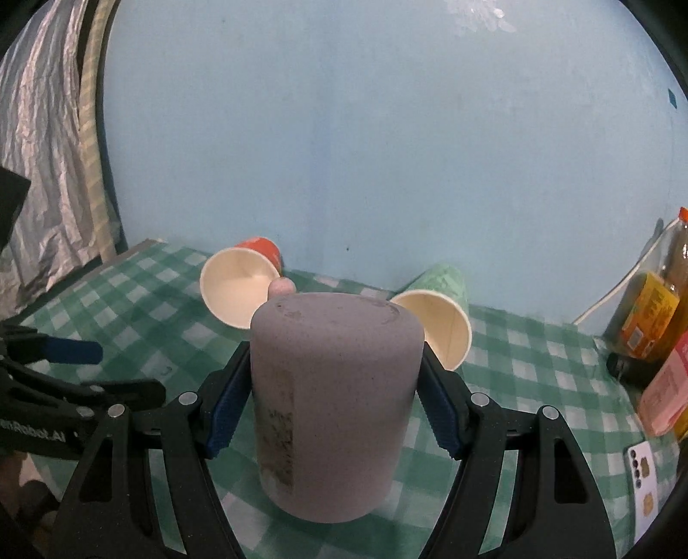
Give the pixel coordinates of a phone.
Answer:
(646, 477)

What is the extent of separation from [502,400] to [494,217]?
0.673ft

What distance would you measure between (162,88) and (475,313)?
0.611m

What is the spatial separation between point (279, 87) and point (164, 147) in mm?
238

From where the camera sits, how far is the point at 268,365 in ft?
0.274

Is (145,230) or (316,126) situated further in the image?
(145,230)

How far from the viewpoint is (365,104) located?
25.4 cm

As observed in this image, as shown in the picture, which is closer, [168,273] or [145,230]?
[168,273]

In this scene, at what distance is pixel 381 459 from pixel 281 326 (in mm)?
65

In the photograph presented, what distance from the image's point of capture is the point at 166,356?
21.5cm

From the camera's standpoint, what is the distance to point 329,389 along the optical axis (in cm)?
7.6

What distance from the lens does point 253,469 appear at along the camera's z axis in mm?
143

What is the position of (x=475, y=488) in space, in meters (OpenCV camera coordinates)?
(0.032, 0.047, 0.039)

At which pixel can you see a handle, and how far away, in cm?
(331, 403), 7.6 cm

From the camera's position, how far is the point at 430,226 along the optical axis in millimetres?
302

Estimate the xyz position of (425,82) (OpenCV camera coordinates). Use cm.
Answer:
(10.1, -21.8, 22.1)

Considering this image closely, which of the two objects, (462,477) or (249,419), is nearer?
(462,477)

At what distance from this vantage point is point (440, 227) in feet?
0.979

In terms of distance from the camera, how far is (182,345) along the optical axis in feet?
0.757
